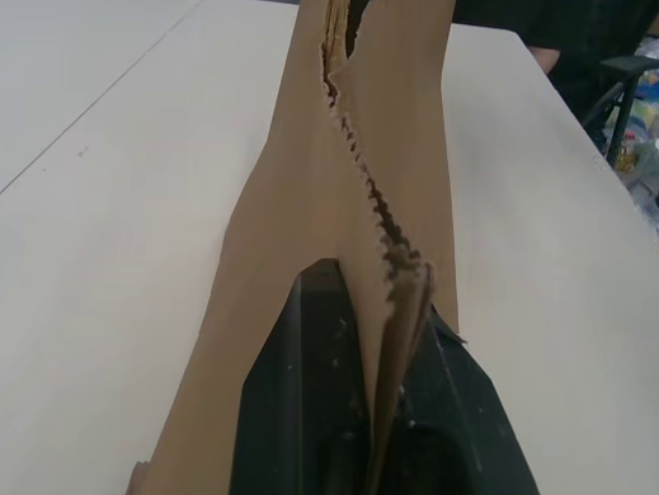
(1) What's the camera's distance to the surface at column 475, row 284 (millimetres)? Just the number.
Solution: 258
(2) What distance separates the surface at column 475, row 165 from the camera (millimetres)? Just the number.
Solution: 360
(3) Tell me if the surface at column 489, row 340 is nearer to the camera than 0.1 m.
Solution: No
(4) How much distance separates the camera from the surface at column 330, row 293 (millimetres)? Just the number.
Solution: 74
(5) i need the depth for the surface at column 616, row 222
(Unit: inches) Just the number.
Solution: 12.8
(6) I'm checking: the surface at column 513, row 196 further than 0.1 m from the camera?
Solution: Yes
